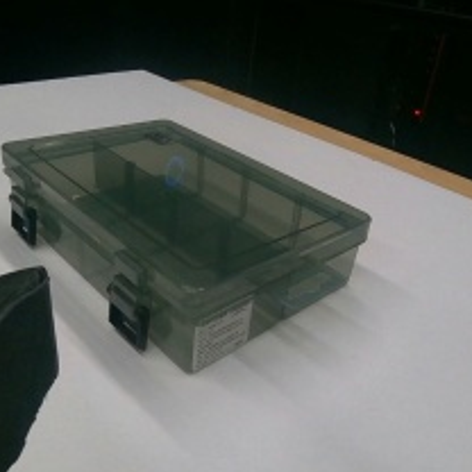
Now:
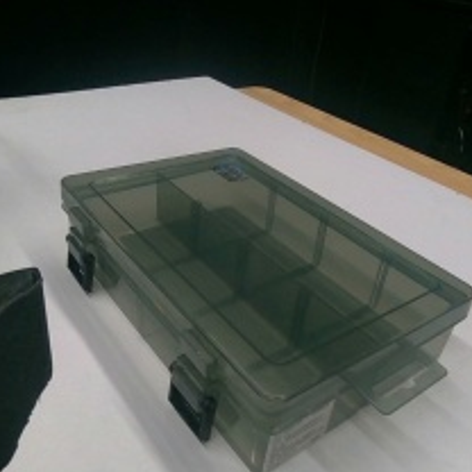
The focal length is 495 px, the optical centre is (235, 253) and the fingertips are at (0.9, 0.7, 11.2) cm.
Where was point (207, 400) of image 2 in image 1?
[140, 309]
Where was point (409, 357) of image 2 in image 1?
[314, 269]
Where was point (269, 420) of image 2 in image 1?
[192, 312]
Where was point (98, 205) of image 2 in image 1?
[41, 167]
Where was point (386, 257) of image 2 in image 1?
[298, 199]
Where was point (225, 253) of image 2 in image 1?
[160, 209]
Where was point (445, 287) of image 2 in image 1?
[343, 215]
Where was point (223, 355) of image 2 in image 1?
[152, 263]
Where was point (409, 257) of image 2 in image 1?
[315, 195]
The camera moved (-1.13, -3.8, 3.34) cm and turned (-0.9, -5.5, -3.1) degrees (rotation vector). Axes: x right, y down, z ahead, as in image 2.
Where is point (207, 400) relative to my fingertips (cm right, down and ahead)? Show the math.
Same point in image 1: (140, 309)
Lens distortion: small
Corrected for the turn = (140, 309) rotated by (0.9, 5.5, 3.1) degrees = (186, 297)
Disparity in y = 297 - 400 = -103 px
Pixels from centre = 297 - 253 = 44 px
Depth = (focal length * move down - pixels from centre * move ahead) / disparity = (495 * (-3.8) - 44 * 3.34) / (-103) = (-1881 - 146.96) / (-103) = -2027.96 / (-103) = 19.7 cm
Right of the camera = (x - centre x) * depth / focal length = (207 - 235) * 19.7 / 495 = -1.1 cm
Down from the camera = (y - centre y) * depth / focal length = (400 - 253) * 19.7 / 495 = 5.9 cm
Offset = (right, down, depth) - fingertips = (-1.1, 5.9, 19.7) - (0.9, 0.7, 11.2) = (-2.0, 5.2, 8.5) cm
Would the fingertips close on that exact spot? no
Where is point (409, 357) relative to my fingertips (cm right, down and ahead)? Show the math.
Same point in image 1: (314, 269)
Lens distortion: small
Corrected for the turn = (314, 269) rotated by (0.9, 5.5, 3.1) degrees = (363, 267)
Disparity in y = 267 - 357 = -90 px
Pixels from centre = 267 - 253 = 14 px
Depth = (focal length * move down - pixels from centre * move ahead) / disparity = (495 * (-3.8) - 14 * 3.34) / (-90) = (-1881 - 46.76) / (-90) = -1927.76 / (-90) = 21.4 cm
Right of the camera = (x - centre x) * depth / focal length = (409 - 235) * 21.4 / 495 = 7.5 cm
Down from the camera = (y - centre y) * depth / focal length = (357 - 253) * 21.4 / 495 = 4.5 cm
Offset = (right, down, depth) - fingertips = (7.5, 4.5, 21.4) - (0.9, 0.7, 11.2) = (6.6, 3.8, 10.2) cm
Would the fingertips close on that exact spot? no
